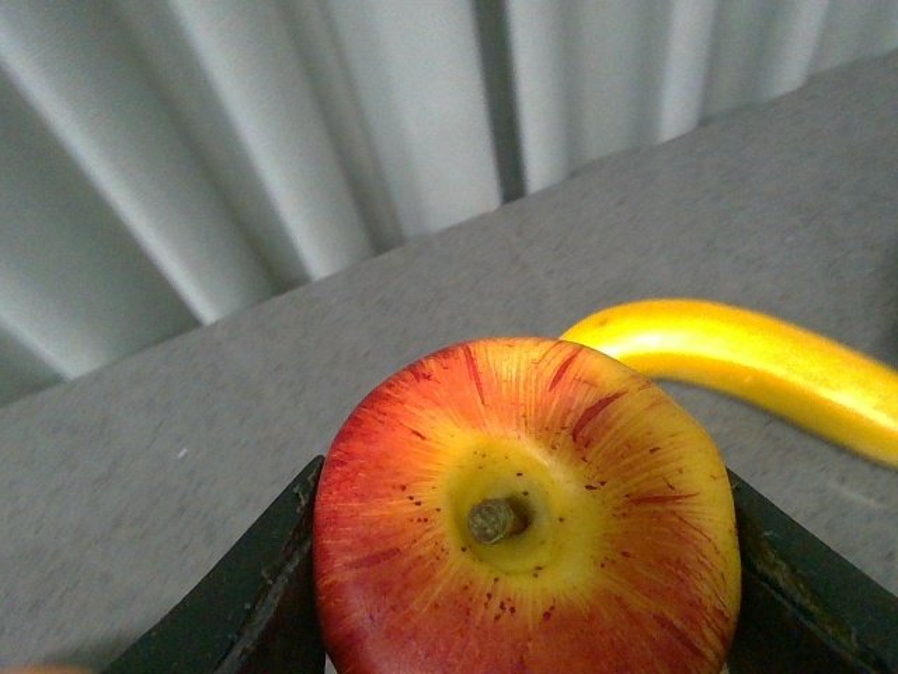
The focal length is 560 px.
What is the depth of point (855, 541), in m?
0.233
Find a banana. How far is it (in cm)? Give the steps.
Pixel: (758, 367)
Endpoints: (731, 395), (762, 313)
Apparent size = sqrt((762 - 731)^2 + (395 - 313)^2) = 88 px
True size ≈ 4.2 cm
Depth = focal length * true size / apparent size = 560 * 4.2 / 88 = 26.7 cm
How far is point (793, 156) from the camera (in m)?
0.401
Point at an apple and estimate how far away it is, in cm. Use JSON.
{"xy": [528, 514], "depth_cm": 7.7}
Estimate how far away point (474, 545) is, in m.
0.075
